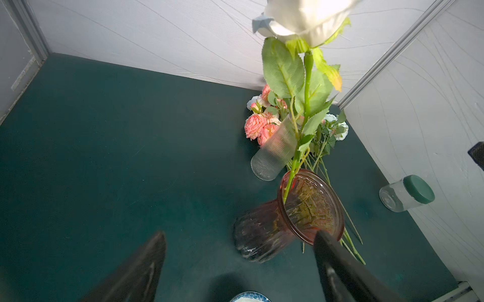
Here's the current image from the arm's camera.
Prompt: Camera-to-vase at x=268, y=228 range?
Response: Maybe 10.6 in.

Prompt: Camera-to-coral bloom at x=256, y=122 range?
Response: Maybe 19.2 in.

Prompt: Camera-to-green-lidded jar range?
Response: Maybe 20.2 in.

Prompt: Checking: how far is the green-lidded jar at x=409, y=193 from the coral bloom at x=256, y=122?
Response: Close to 20.1 in.

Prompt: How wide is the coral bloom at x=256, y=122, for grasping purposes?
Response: Somewhere near 2.1 in.

